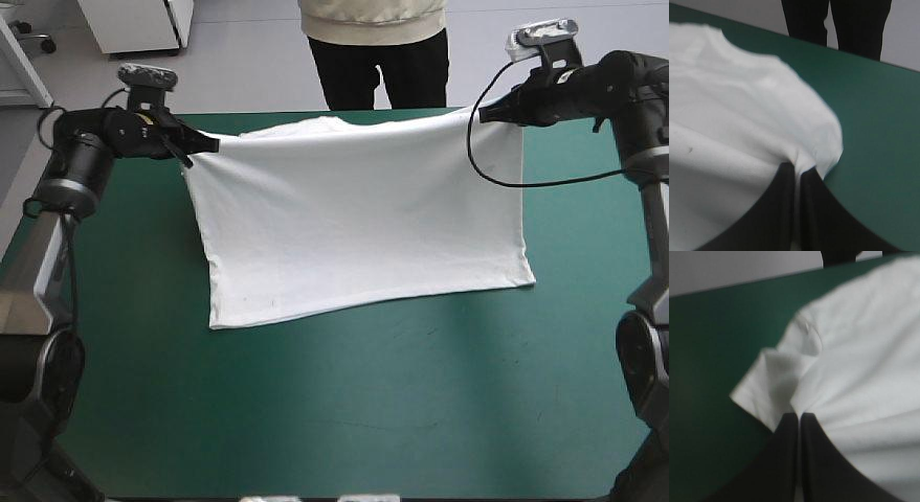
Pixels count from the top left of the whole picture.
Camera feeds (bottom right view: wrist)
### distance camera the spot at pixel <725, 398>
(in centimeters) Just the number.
34.5

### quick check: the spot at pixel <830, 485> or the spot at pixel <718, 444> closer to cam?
spot at pixel <830, 485>

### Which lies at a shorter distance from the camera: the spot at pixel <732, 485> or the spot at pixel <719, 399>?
spot at pixel <732, 485>

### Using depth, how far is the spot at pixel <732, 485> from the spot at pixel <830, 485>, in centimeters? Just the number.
2.4

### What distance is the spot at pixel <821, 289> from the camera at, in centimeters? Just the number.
40.7

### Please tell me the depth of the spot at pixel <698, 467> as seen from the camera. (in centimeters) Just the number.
31.4

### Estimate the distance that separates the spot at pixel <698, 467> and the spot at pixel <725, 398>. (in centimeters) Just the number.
8.6

